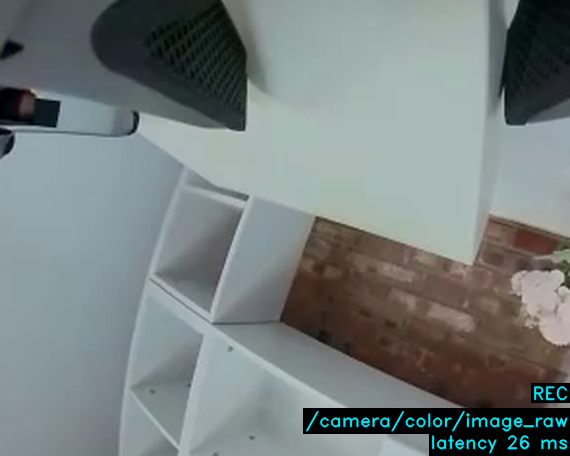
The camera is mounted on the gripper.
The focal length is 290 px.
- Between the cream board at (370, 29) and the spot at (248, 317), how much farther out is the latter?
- 618 mm
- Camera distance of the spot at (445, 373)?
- 554 mm
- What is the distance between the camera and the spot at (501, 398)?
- 459 mm
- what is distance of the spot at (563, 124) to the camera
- 285 mm
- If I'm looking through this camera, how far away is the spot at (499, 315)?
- 516 mm
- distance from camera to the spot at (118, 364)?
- 1079 mm
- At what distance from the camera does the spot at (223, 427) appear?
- 652 mm
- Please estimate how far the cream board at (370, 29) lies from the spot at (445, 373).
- 714 mm
